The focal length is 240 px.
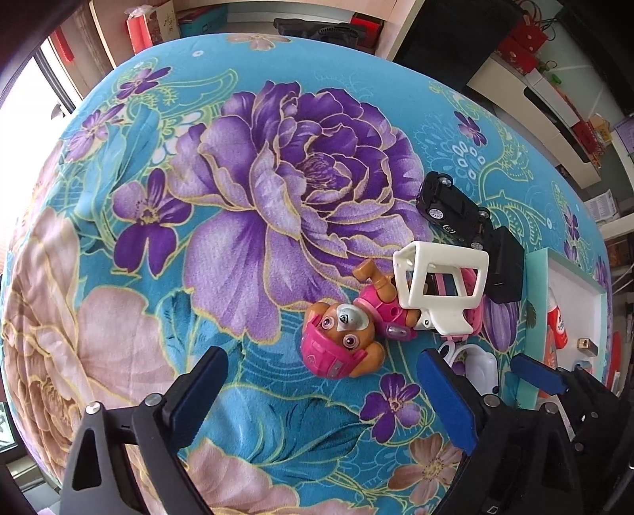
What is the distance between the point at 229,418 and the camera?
0.395 feet

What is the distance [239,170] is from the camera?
0.145 metres

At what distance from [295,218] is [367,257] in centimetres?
5.2

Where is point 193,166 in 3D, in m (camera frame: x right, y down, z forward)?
(-0.089, -0.078, 0.139)

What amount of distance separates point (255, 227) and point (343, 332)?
0.268ft

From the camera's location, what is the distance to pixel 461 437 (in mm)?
61

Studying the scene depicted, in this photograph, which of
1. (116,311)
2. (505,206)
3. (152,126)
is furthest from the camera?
(505,206)

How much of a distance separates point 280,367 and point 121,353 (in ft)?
0.353

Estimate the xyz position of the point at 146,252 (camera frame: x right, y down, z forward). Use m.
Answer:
(-0.113, -0.017, 0.127)

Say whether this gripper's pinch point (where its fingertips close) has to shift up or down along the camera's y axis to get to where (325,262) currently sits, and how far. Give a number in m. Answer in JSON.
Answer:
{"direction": "up", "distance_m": 0.044}

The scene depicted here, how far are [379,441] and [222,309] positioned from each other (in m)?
0.131

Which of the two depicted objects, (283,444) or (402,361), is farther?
(402,361)

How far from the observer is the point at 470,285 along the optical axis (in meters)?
0.156

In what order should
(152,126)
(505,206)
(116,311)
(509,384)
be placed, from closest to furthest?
1. (116,311)
2. (152,126)
3. (509,384)
4. (505,206)

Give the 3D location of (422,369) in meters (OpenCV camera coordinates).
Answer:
(0.051, 0.046, 0.109)

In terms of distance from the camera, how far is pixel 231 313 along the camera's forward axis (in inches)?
5.21

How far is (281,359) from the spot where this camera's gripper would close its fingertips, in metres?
0.025

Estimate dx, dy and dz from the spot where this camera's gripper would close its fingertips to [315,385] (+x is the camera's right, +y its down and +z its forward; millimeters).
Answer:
(-3, 28, 3)

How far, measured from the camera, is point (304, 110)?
163 mm

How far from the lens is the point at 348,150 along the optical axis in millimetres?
164

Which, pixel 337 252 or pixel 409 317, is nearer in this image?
pixel 409 317

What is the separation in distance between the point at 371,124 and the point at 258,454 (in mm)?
257

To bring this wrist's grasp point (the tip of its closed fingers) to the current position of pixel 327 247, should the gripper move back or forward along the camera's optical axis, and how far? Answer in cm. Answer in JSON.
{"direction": "forward", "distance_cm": 1.9}

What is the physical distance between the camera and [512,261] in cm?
15.0

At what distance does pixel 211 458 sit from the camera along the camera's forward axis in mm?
112

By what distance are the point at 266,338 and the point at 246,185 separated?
3.82 inches
